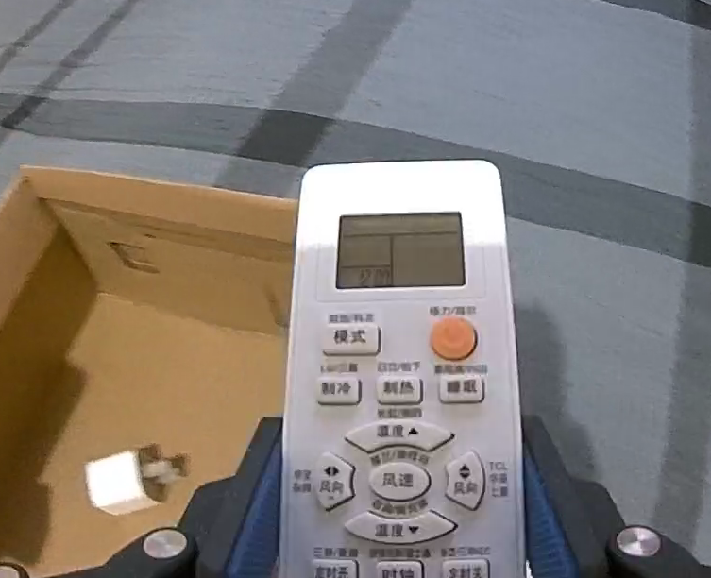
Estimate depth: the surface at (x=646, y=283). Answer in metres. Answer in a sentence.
Looking through the camera, the surface at (x=646, y=283) is about 0.323 metres away.
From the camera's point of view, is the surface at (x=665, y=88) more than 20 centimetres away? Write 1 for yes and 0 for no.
1
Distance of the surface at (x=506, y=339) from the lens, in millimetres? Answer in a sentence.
The surface at (x=506, y=339) lies at roughly 116 millimetres from the camera.
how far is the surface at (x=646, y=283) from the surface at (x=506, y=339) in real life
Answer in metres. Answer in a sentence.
The vector from the surface at (x=506, y=339) to the surface at (x=646, y=283) has a length of 0.253 metres.
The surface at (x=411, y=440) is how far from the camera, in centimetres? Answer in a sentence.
The range from the camera to the surface at (x=411, y=440) is 10.8 centimetres.
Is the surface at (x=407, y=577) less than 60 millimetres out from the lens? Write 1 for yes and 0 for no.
0
